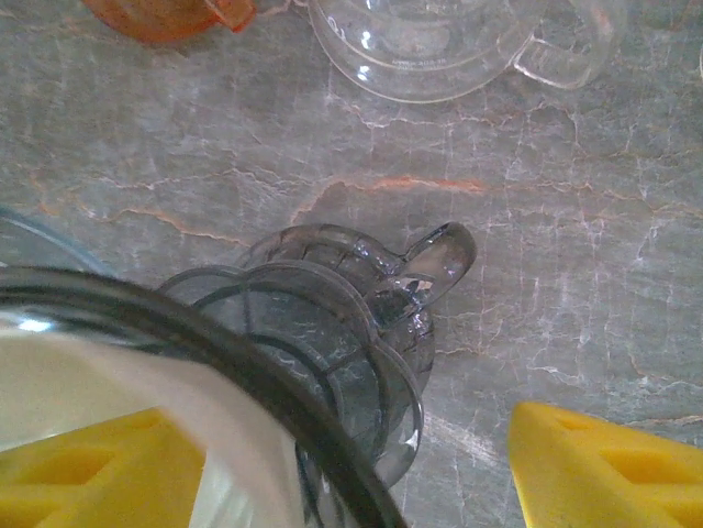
The side of the gripper that the handle at (543, 61) is on is the right.
Only counting the approach direction, the handle at (543, 61) is forward of the fingertip plane by 15.5 centimetres.
